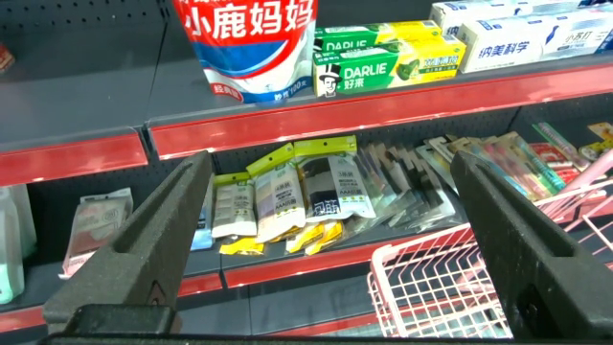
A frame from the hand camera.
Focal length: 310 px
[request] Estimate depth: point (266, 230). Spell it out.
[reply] Sixty-six centimetres.
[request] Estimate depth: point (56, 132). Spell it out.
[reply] Thirty-five centimetres.
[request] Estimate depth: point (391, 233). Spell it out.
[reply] Sixty-seven centimetres.
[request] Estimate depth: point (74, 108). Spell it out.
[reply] Thirty-eight centimetres.
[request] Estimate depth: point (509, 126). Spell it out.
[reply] Eighty-eight centimetres.
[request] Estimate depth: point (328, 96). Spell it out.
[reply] Thirty-seven centimetres.
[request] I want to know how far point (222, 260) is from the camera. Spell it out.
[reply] Sixty-six centimetres.
